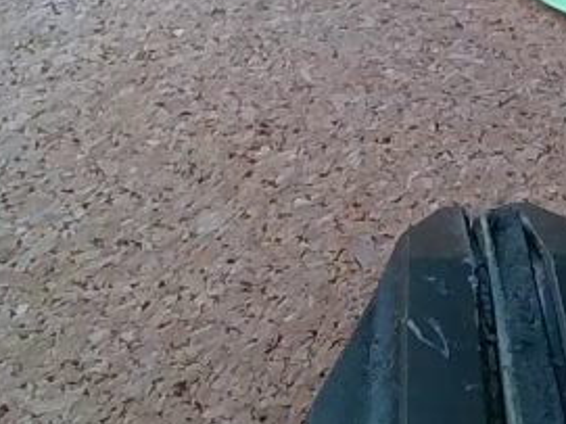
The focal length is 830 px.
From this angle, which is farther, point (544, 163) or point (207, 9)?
point (207, 9)

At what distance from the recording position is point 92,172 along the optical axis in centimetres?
12.6

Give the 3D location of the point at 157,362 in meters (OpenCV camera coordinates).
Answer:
(-0.015, 0.018, 0.105)

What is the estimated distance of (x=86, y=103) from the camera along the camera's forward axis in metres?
0.14

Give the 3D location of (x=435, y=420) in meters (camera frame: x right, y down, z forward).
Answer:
(0.012, 0.016, 0.064)

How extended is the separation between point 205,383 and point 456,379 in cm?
4.3

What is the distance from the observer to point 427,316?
0.250 feet

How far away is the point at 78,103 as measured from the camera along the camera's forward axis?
0.14 m

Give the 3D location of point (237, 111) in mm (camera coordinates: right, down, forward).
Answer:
(-7, -16, 132)

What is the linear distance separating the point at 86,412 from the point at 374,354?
39 mm

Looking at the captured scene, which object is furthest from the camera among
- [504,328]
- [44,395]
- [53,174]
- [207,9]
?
[207,9]

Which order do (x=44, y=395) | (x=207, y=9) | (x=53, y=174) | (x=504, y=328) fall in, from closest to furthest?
(x=504, y=328), (x=44, y=395), (x=53, y=174), (x=207, y=9)

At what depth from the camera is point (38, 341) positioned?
0.354 feet

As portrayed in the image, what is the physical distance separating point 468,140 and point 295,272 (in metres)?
0.04

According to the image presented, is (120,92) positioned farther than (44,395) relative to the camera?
Yes

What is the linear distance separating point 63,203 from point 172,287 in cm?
2.3

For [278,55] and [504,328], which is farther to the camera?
[278,55]

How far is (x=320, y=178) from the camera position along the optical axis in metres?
0.12

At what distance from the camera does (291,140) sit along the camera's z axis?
127mm

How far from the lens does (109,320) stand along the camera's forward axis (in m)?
0.11

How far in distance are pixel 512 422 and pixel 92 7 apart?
4.55 inches

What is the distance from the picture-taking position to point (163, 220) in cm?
11.9
